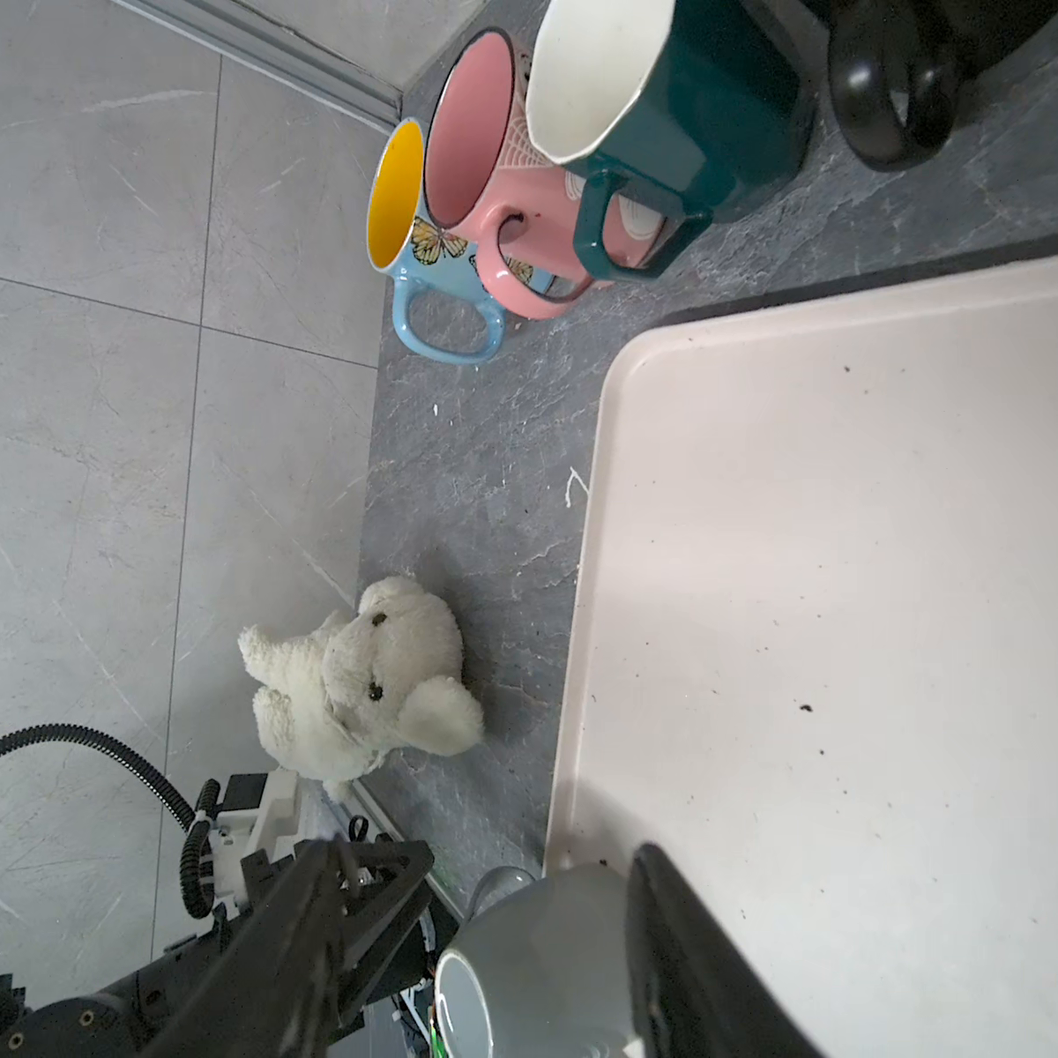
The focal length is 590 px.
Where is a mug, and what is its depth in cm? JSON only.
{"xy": [670, 104], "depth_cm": 21.9}
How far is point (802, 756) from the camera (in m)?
0.259
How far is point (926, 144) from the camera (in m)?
0.206
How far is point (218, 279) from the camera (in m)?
0.650
